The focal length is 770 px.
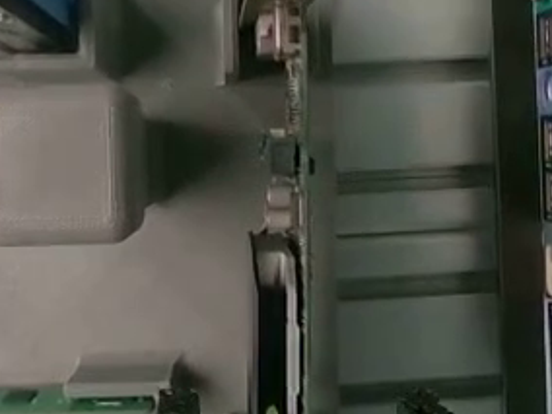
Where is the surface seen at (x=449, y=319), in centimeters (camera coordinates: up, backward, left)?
(-4.2, -29.0, -6.5)

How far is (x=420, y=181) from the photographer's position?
28.7cm

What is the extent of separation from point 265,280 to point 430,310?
104mm

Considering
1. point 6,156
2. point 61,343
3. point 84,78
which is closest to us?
point 6,156

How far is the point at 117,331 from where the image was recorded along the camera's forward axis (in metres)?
0.279

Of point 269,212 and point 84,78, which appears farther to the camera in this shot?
point 84,78

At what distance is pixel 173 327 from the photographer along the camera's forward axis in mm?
281

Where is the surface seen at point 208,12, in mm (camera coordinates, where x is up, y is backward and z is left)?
(70, -273, 24)

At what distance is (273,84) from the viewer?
10.90 inches

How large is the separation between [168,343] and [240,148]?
0.076 m

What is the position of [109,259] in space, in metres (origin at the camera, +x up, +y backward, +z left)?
(-0.019, -0.277, 0.060)

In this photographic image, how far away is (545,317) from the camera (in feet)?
0.903

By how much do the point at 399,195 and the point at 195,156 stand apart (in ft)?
0.253

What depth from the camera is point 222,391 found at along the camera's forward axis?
0.927 feet

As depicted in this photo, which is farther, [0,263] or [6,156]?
[0,263]

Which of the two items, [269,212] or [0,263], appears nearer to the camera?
[269,212]

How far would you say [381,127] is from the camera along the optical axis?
0.285 meters

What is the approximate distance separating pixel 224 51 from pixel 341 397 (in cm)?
13.5

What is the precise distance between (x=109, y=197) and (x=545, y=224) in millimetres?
181

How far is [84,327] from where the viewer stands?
0.279 meters

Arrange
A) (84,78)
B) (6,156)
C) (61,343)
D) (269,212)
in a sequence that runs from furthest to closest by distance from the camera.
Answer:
(61,343)
(84,78)
(269,212)
(6,156)

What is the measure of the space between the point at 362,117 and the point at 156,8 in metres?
0.085

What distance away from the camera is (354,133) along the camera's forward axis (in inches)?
11.20
